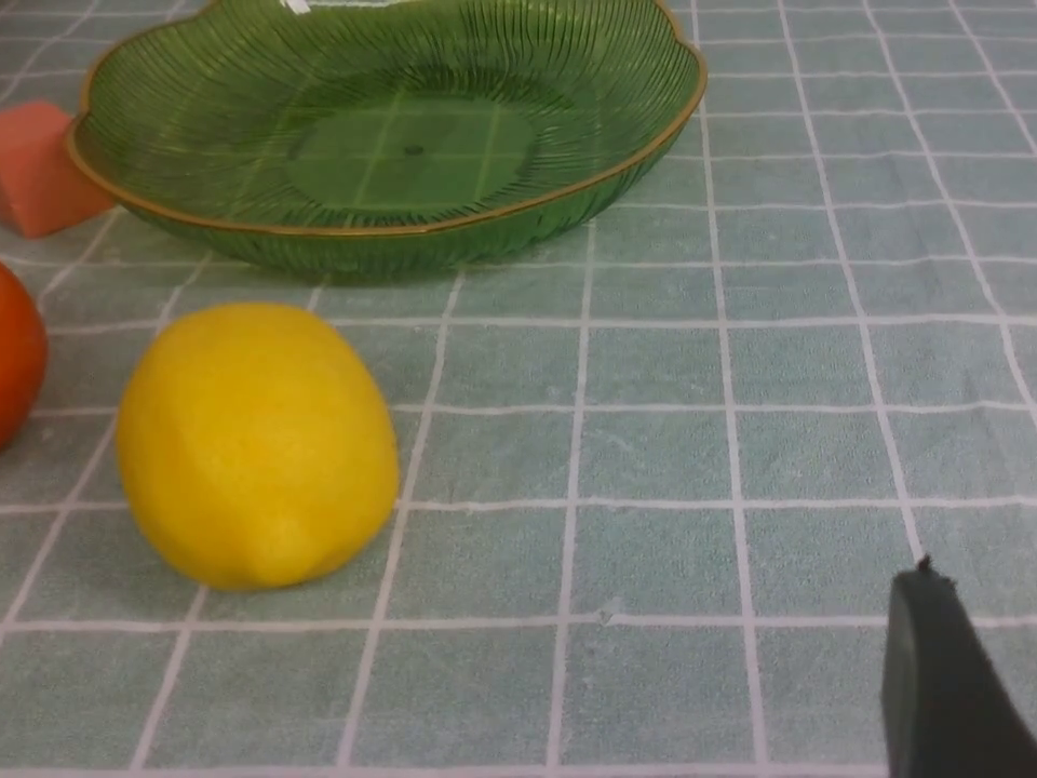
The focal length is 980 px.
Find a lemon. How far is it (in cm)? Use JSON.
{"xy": [257, 446], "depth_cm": 23.4}
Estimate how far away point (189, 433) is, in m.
0.233
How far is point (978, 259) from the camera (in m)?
0.373
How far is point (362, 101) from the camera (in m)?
0.474
